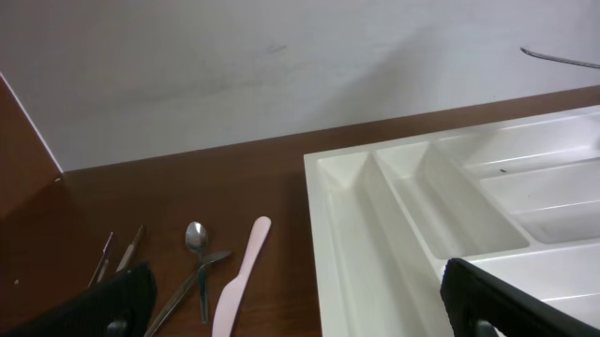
Is the left half of the image free of the spoon at 197,235?
A. yes B. no
B
If your eyes travel up the frame, which of the pink knife at 230,299 or the spoon at 197,235 is the final one they meet?
A. the spoon B. the pink knife
A
If this photo were flipped upside down, would the spoon at 197,235 appear above the pink knife at 230,299?
A. no B. yes
A
